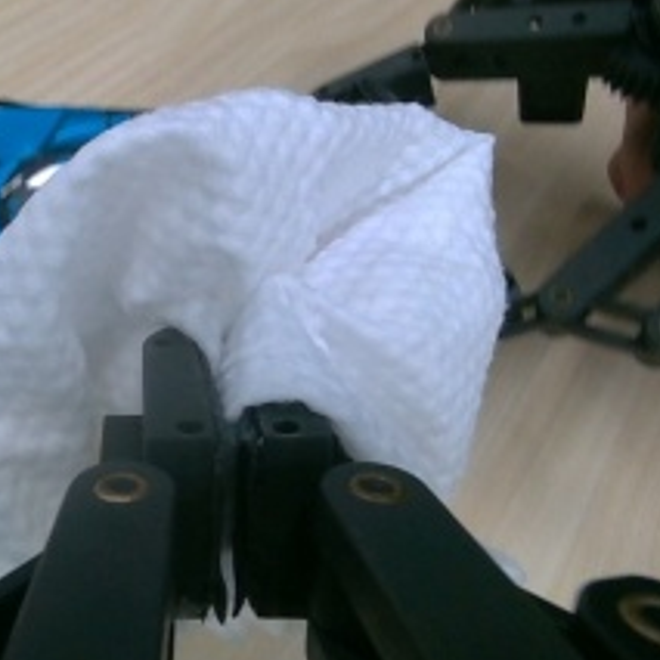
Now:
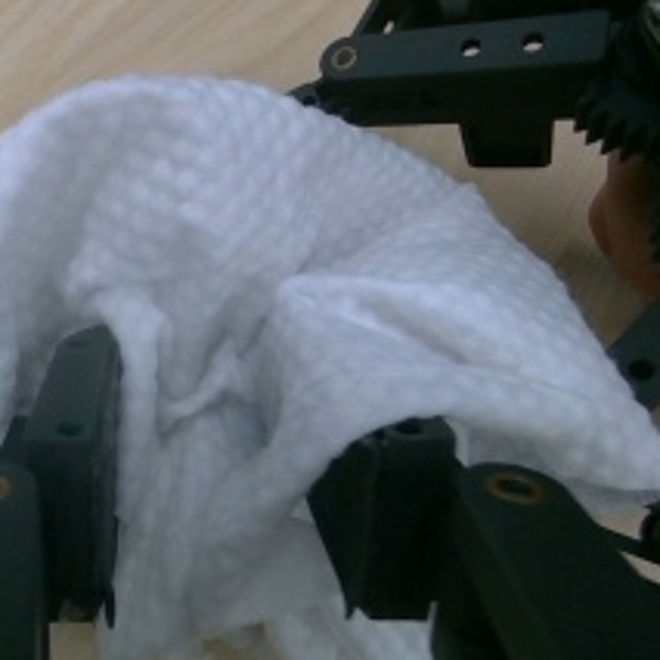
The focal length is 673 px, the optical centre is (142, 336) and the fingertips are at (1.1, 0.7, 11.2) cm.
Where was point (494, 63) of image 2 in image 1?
[549, 34]
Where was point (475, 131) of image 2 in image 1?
[528, 86]
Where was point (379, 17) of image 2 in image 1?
[466, 0]
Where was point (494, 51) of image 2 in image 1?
[550, 24]
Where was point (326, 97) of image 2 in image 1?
[427, 56]
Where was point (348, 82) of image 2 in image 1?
[442, 46]
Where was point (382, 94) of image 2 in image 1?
[466, 55]
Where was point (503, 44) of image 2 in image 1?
[557, 20]
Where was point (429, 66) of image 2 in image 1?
[502, 35]
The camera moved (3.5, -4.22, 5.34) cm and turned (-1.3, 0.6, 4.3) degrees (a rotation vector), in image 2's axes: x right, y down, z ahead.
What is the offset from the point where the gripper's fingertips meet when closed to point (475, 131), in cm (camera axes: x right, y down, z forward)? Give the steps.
Same point in image 1: (528, 86)
Lens distortion: small
Corrected for the turn = (528, 86) rotated by (1.3, -0.6, -4.3) degrees = (502, 42)
Shift in y = 42 - 131 = -89 px
Pixels from centre = 42 - 336 = -294 px
Depth = (focal length * move down - pixels from centre * move ahead) / shift = (673 * (-4.22) - (-294) * 5.34) / (-89) = (-2840.06 - (-1569.96)) / (-89) = -1270.1 / (-89) = 14.3 cm
Right of the camera = (x - centre x) * depth / focal length = (475 - 142) * 14.3 / 673 = 7.1 cm
Down from the camera = (y - centre y) * depth / focal length = (131 - 336) * 14.3 / 673 = -4.4 cm
Offset = (right, down, depth) - fingertips = (7.1, -4.4, 14.3) - (1.1, 0.7, 11.2) = (6.0, -5.1, 3.1) cm
Between the fingers? no
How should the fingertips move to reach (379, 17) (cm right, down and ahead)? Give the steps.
Same point in image 1: (466, 0)
Lens distortion: small
Corrected for the turn = (466, 0) rotated by (1.3, -0.6, -4.3) degrees = (434, -41)
Shift in y = -41 - 17 = -58 px
Pixels from centre = -41 - 336 = -377 px
Depth = (focal length * move down - pixels from centre * move ahead) / shift = (673 * (-4.22) - (-377) * 5.34) / (-58) = (-2840.06 - (-2013.18)) / (-58) = -826.88 / (-58) = 14.3 cm
Right of the camera = (x - centre x) * depth / focal length = (379 - 142) * 14.3 / 673 = 5.0 cm
Down from the camera = (y - centre y) * depth / focal length = (17 - 336) * 14.3 / 673 = -6.8 cm
Offset = (right, down, depth) - fingertips = (5.0, -6.8, 14.3) - (1.1, 0.7, 11.2) = (3.9, -7.5, 3.1) cm
Between the fingers? no
